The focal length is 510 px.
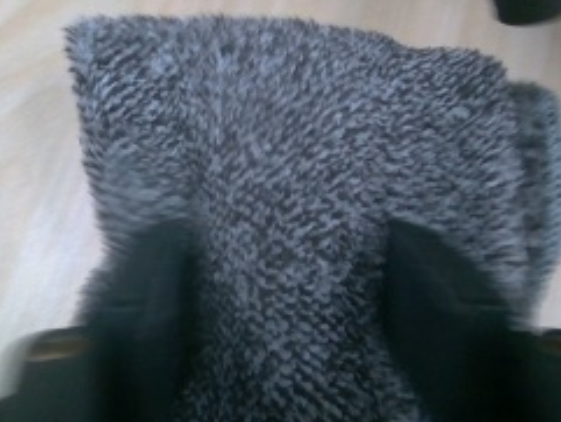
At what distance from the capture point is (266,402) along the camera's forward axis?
3.27 inches

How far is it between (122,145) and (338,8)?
3.86 inches

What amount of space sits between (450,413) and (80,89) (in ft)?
0.283

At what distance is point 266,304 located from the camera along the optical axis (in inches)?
3.47

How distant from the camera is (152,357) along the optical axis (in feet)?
0.214

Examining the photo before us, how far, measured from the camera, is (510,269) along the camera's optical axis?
0.100 m

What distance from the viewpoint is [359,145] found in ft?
0.331

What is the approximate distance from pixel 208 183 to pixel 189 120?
0.013m

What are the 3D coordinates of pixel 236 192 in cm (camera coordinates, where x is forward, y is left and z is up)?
(9.4, 0.8, 0.3)

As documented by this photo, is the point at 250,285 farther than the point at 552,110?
No

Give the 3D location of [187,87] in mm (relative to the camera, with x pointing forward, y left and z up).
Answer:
(99, 19, 24)

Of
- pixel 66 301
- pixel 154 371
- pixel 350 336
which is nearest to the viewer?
pixel 154 371

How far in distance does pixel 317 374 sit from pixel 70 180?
3.16 inches

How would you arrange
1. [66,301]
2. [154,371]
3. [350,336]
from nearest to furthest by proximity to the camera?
[154,371]
[350,336]
[66,301]

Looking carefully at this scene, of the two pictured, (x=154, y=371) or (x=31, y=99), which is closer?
(x=154, y=371)

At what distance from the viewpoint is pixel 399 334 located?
8.5cm

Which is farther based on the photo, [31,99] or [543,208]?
[31,99]

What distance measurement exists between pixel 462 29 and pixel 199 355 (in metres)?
0.137

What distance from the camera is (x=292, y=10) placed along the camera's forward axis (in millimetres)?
160

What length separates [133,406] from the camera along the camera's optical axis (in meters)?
0.066

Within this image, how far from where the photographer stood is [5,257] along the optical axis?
0.116 metres

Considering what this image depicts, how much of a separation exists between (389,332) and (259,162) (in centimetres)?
3.9

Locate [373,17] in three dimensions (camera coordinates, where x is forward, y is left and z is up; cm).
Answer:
(16.4, -2.9, 6.1)
